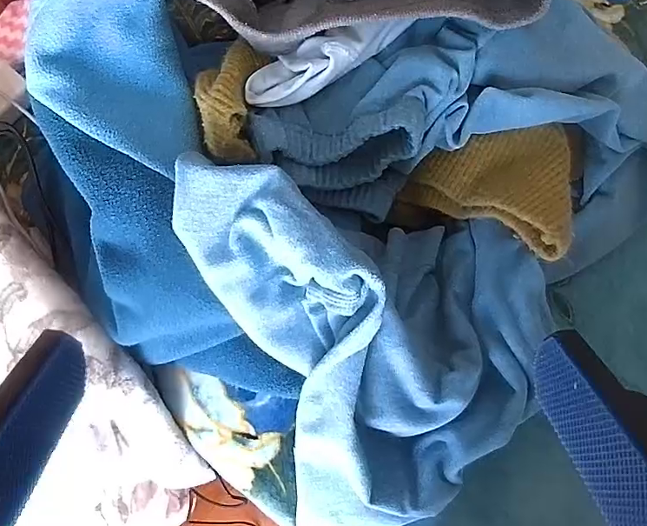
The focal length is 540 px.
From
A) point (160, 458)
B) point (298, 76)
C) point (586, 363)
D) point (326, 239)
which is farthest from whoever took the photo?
point (160, 458)

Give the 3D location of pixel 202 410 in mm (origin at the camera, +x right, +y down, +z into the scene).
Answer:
(-85, 108, 368)

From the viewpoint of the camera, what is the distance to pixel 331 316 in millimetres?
268

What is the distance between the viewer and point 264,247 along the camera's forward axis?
261 mm

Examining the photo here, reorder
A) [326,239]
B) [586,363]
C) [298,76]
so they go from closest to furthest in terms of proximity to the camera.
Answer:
[586,363] < [326,239] < [298,76]

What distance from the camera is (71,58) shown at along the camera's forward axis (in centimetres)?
26.2

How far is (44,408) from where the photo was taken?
0.304 ft

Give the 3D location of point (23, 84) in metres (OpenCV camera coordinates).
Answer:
(-0.265, -0.148, 0.396)

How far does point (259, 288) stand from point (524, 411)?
178 millimetres

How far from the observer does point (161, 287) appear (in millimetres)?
271

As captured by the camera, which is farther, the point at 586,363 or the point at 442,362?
the point at 442,362

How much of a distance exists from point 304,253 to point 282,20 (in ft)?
0.508

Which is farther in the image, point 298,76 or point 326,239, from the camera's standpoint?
point 298,76

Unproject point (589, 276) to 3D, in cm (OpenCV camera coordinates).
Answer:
(20.8, 1.6, 38.4)

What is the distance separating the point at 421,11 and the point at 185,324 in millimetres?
218

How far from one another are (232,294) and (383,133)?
116mm

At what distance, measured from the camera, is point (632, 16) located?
1.473ft

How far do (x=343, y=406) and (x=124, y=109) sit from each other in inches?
7.84

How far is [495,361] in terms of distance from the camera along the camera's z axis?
1.003 feet

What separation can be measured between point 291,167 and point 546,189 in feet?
0.490

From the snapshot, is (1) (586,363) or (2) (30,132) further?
(2) (30,132)

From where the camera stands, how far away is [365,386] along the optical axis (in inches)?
10.96

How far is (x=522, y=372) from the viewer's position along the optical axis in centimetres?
29.9
